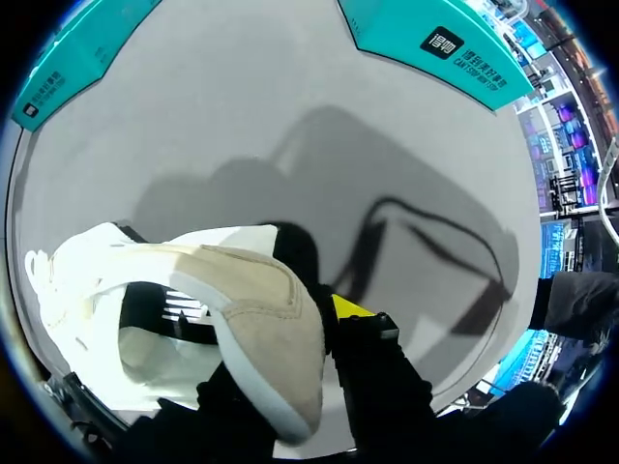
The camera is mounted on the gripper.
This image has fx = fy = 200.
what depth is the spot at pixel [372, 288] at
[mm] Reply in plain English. The depth of the spot at pixel [372, 288] is 186 mm.
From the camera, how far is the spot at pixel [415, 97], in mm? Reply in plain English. The spot at pixel [415, 97] lies at roughly 219 mm from the camera.
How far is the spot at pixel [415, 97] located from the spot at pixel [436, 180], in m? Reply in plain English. A straight line from the spot at pixel [415, 97] to the spot at pixel [436, 180] would be 0.122 m long.
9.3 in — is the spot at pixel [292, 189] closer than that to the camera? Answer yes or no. yes
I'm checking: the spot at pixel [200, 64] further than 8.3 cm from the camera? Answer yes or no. yes
